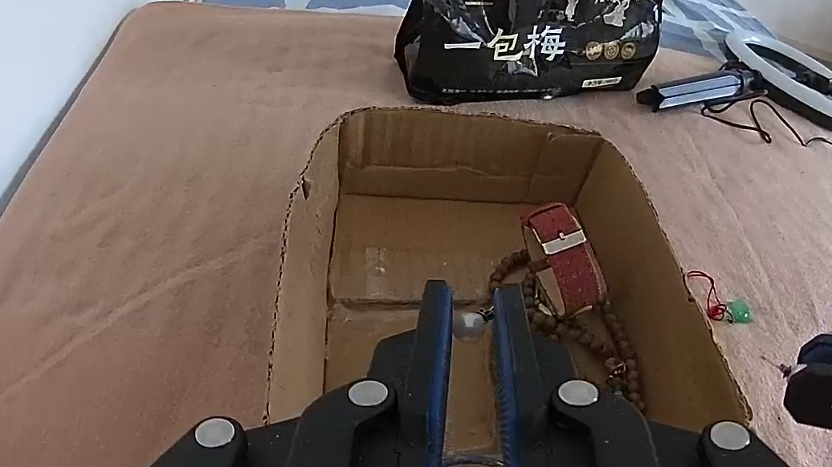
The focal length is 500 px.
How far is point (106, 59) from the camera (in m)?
0.355
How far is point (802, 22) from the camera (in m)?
1.716
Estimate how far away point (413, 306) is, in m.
0.247
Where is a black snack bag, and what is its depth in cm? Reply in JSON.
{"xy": [517, 11], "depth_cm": 38.0}
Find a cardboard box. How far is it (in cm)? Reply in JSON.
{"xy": [401, 199], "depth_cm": 30.3}
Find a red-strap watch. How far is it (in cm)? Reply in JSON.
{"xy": [562, 261], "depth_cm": 21.2}
